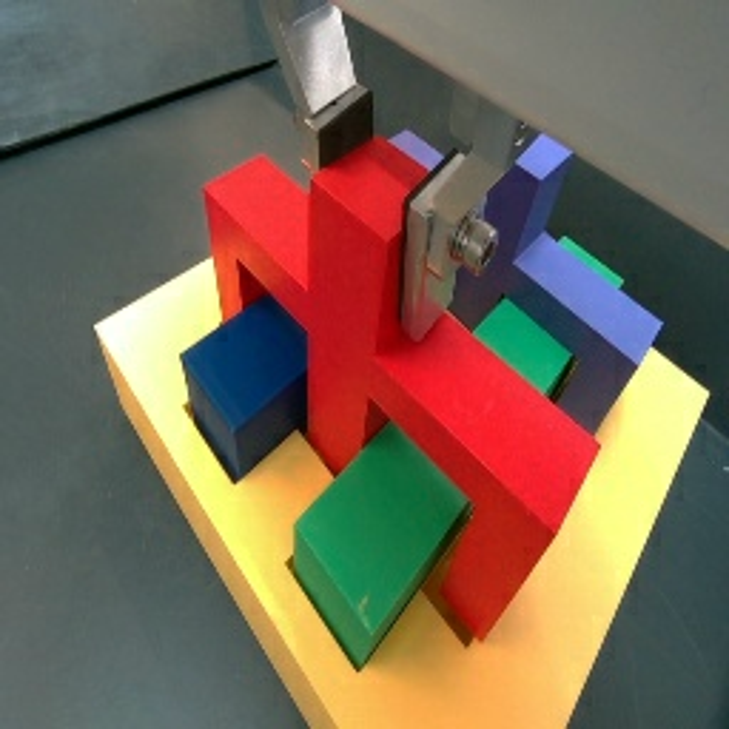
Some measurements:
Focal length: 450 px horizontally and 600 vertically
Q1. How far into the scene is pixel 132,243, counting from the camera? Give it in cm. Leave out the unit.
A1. 32.7

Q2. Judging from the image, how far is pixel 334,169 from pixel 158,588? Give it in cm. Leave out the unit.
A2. 17.2

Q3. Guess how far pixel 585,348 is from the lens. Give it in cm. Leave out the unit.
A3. 19.9

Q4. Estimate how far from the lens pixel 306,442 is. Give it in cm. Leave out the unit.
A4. 19.5

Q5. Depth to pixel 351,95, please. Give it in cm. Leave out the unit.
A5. 12.8

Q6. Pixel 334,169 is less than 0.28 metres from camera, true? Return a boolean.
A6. True

